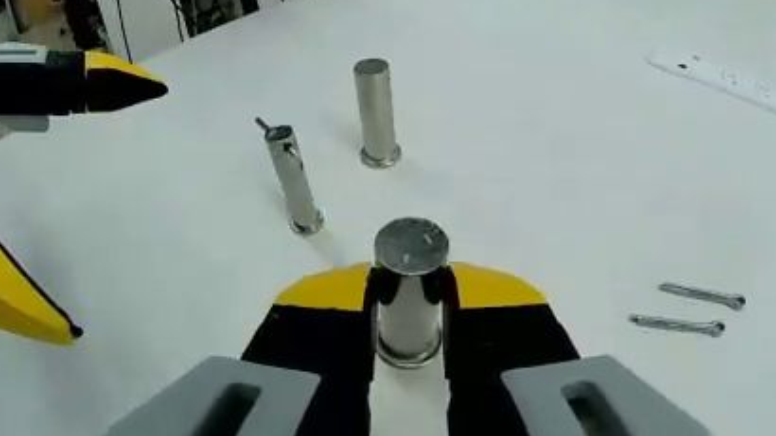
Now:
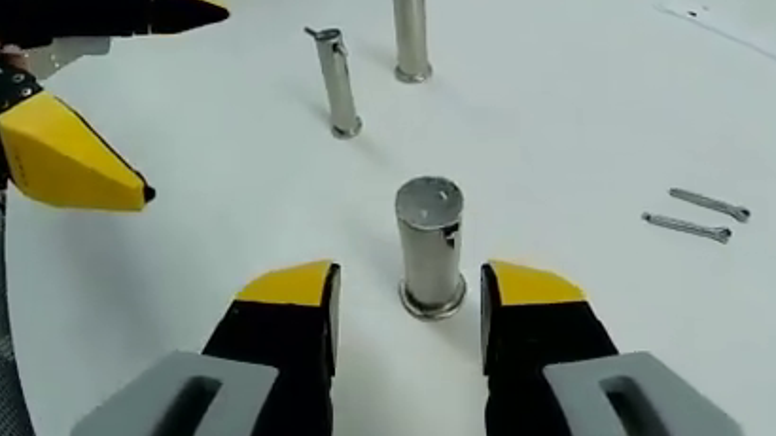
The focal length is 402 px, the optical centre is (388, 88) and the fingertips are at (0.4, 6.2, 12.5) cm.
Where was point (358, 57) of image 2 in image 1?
[322, 135]
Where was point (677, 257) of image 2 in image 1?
[666, 359]
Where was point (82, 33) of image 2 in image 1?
[19, 111]
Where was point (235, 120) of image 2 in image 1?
[187, 206]
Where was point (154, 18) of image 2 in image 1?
[90, 95]
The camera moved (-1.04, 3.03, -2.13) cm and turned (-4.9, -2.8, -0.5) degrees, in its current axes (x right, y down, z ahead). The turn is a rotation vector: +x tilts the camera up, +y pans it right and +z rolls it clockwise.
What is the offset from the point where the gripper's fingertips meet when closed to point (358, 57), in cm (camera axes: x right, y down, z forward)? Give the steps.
Same point in image 1: (322, 135)
Lens distortion: small
Without the rotation = (322, 135) rotated by (4.9, 2.8, 0.5) degrees = (342, 100)
Shift in y = 100 - 57 = 43 px
Pixels from centre = 100 - 88 = 12 px
Depth = (focal length * move down - pixels from centre * move ahead) / shift = (402 * 3.03 - 12 * (-2.13)) / 43 = (1218.06 - (-25.56)) / 43 = 1243.62 / 43 = 28.9 cm
Right of the camera = (x - centre x) * depth / focal length = (358 - 388) * 28.9 / 402 = -2.2 cm
Down from the camera = (y - centre y) * depth / focal length = (57 - 88) * 28.9 / 402 = -2.2 cm
From the fingertips = (right, down, depth) - fingertips = (-2.2, -2.2, 28.9) - (0.4, 6.2, 12.5) = (-2.6, -8.4, 16.4) cm
Would closing now pinch that exact spot? no
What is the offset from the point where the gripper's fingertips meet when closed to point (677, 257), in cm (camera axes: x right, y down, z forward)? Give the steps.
Same point in image 1: (666, 359)
Lens distortion: too large to triangulate
Depth ~ 13.6 cm
Right of the camera ~ 13.2 cm
Down from the camera ~ 7.7 cm
From the fingertips = (right, down, depth) - fingertips = (13.2, 7.7, 13.6) - (0.4, 6.2, 12.5) = (12.8, 1.5, 1.1) cm
Would closing now pinch that exact spot? no
